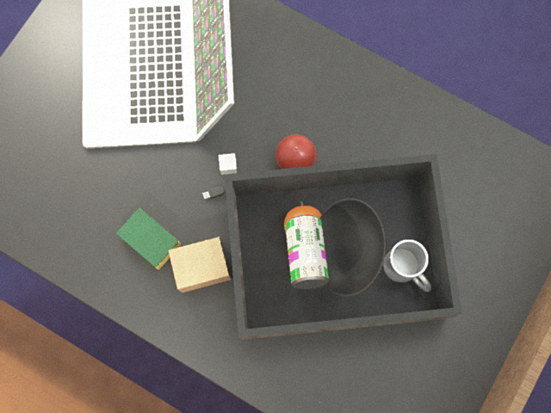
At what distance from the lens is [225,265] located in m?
1.319

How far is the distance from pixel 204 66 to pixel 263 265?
1.352 feet

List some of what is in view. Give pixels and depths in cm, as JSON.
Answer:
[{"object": "laptop", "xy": [154, 70], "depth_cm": 146.3}, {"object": "cube", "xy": [227, 163], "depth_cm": 139.8}]

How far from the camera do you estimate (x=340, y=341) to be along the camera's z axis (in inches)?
53.23

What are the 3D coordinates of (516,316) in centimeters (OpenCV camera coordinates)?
(47.1, 21.4, 136.1)

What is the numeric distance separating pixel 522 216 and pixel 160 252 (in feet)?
2.377

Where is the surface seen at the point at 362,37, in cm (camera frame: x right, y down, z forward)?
(29.6, -57.9, 238.9)

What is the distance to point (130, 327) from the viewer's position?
135.9cm

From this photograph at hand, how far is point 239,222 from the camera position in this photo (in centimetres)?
140.1

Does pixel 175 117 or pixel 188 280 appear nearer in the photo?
pixel 188 280

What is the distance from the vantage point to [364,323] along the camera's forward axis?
4.070 feet

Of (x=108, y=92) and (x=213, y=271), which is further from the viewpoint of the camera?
(x=108, y=92)

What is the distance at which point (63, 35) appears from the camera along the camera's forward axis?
149.5cm

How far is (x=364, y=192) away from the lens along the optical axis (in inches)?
55.67

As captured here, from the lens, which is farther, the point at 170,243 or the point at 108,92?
the point at 108,92

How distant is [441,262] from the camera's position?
130.4cm

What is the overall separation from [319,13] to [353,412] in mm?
1517

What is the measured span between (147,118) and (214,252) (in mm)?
329
